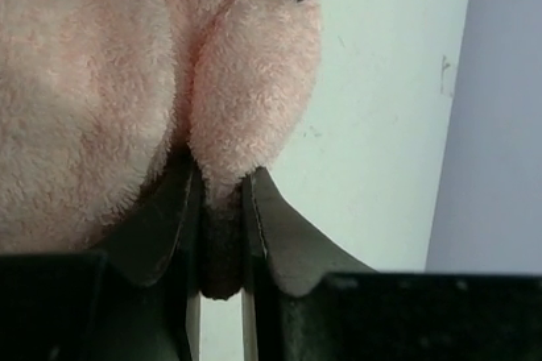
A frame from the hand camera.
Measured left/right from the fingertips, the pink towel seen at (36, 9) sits 1.3 in to the left.
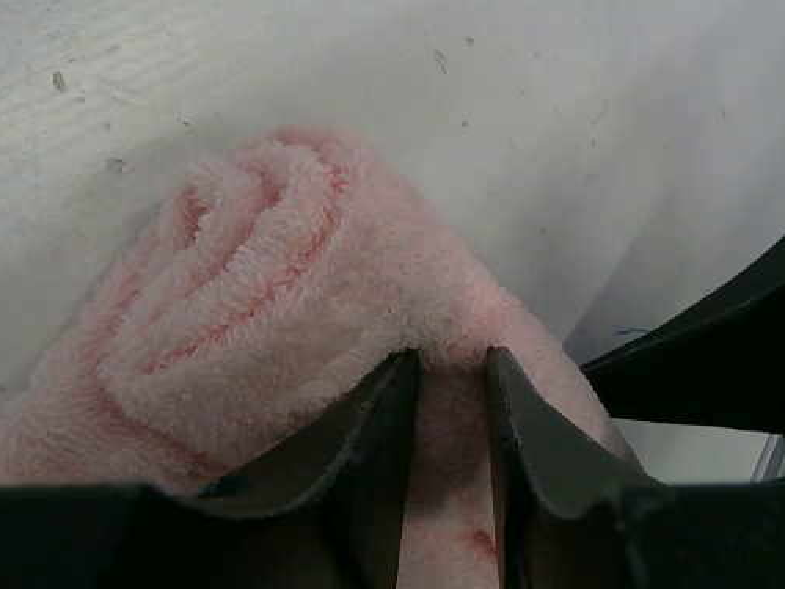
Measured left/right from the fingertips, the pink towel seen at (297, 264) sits 1.2 in to the left.
